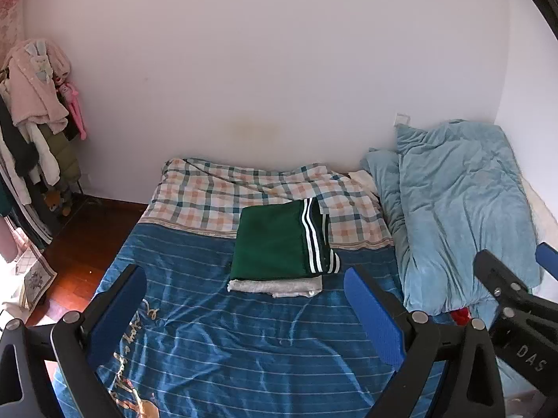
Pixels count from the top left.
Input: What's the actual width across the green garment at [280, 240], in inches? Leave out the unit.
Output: 11.9
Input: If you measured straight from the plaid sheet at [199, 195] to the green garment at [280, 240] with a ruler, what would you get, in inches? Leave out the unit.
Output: 19.2
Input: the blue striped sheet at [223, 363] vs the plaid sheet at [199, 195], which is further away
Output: plaid sheet
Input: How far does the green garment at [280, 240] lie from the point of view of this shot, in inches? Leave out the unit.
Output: 29.2
